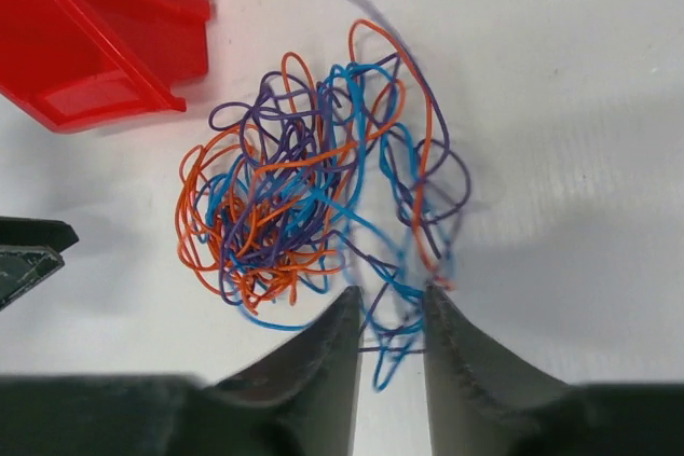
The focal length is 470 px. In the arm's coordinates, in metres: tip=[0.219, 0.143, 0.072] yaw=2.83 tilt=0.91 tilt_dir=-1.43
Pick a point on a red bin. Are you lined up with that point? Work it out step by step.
Red bin: at (16, 15)
Where the gripper would land if lowered vertically: (456, 262)
Gap right in the picture ~ -0.248 m
Gap up in the picture ~ 0.131 m
Picture right, in the arm's axes = (cos(yaw), sin(yaw)) = (cos(2.83), sin(2.83)) = (-0.952, 0.307)
Picture up, in the arm's axes = (-sin(yaw), cos(yaw)) = (-0.307, -0.952)
Move = gap right * picture right + gap up * picture up = -0.248 * (-0.952, 0.307) + 0.131 * (-0.307, -0.952) = (0.196, -0.201) m
Target = tip + move = (0.219, 0.143) + (0.196, -0.201) = (0.415, -0.058) m
Length of the move = sqrt(0.196**2 + (-0.201)**2) = 0.281 m
Lined up (within 0.02 m)? 0.281 >= 0.02, so no
